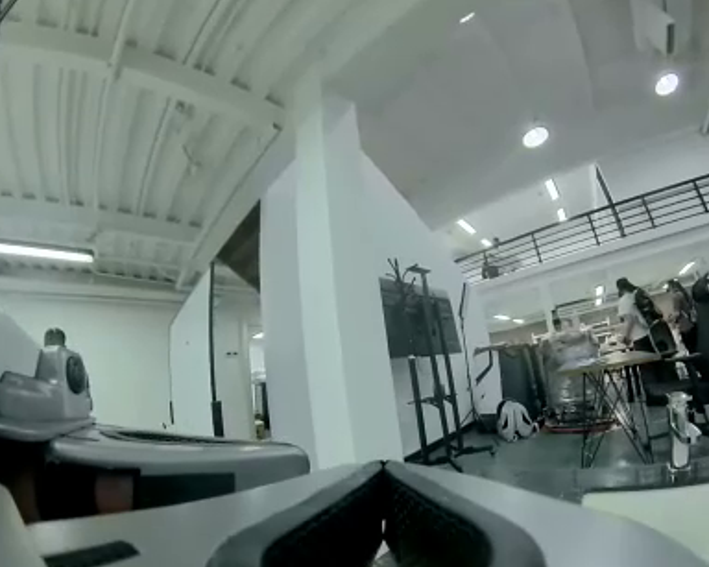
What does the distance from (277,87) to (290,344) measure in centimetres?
158.3

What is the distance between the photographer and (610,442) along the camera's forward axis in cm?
147.2

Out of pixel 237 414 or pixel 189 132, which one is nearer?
pixel 189 132

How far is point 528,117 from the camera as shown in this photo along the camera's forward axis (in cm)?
466.4

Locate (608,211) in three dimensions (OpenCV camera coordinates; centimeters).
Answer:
(602.2, -197.2, 515.4)

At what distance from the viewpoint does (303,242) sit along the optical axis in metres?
1.111

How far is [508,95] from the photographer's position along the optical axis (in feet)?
14.200

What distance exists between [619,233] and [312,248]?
6.928m

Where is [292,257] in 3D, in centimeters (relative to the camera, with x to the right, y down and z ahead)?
(-37.1, -15.7, 167.8)

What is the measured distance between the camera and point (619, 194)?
4620mm

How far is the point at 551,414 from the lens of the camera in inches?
91.30

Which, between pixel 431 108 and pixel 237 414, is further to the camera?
pixel 431 108

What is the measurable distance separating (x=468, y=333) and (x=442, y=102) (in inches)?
163.72

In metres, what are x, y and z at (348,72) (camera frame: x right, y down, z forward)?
(-0.058, -1.134, 1.355)

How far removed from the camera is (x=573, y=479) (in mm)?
425

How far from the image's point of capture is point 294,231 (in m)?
1.706

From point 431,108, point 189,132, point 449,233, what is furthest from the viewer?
point 449,233

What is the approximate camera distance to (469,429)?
278.8cm

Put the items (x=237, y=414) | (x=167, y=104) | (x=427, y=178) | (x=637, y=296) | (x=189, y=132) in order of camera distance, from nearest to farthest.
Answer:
1. (x=167, y=104)
2. (x=189, y=132)
3. (x=637, y=296)
4. (x=237, y=414)
5. (x=427, y=178)

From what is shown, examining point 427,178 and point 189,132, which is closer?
point 189,132

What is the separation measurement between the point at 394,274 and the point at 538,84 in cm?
498.1

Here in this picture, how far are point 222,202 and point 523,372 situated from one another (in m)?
3.435

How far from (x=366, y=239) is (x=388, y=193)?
2.245m
